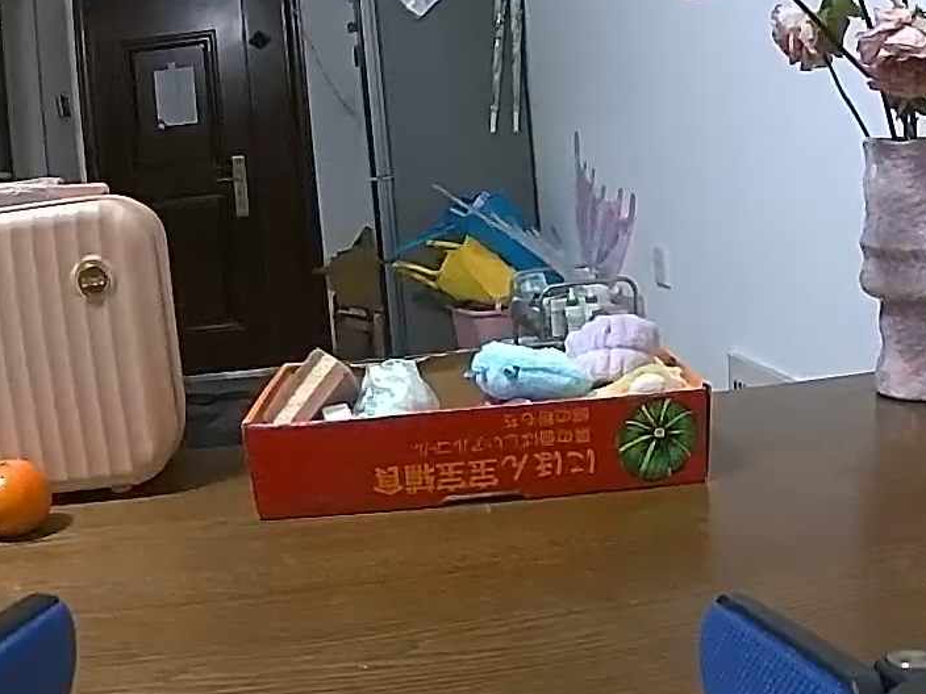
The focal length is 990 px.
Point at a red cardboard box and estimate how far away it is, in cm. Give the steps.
Pixel: (464, 454)
Opposite edges: (245, 446), (709, 408)
Span in pixels = √((709 − 245)² + (446 − 408)²) = 466 px
Actual span ≈ 33.0 cm
Distance from the camera = focal length × actual span / span in pixels = 990 × 33.0 / 466 = 70.1 cm
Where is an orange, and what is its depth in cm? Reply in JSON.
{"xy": [12, 494], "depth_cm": 68.7}
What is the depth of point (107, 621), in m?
0.545
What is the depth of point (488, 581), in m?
0.562
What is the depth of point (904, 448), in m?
0.699
